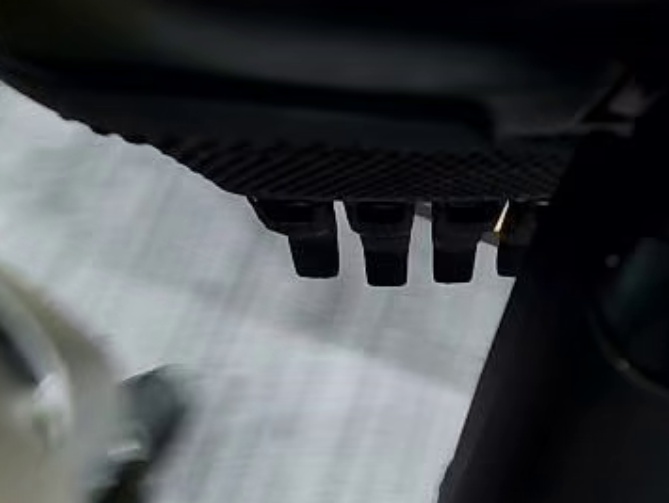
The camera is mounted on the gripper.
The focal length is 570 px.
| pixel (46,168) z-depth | 0.74 m |
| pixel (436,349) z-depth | 0.66 m |
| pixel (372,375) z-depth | 0.64 m |
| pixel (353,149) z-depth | 0.07 m |
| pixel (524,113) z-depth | 0.05 m |
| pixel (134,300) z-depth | 0.66 m |
